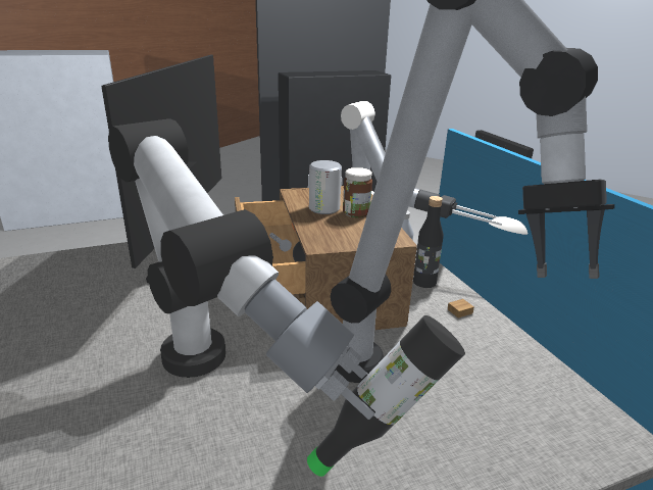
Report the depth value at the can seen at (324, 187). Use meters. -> about 1.1 metres
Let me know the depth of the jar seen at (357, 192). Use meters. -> about 1.1 metres
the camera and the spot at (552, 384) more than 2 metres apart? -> no
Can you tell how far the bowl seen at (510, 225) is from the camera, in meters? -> about 1.2 metres
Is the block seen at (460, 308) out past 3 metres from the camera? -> no
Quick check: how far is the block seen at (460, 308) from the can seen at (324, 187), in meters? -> about 0.4 metres
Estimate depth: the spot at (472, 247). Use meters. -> about 1.7 metres
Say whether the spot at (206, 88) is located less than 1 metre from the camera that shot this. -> no
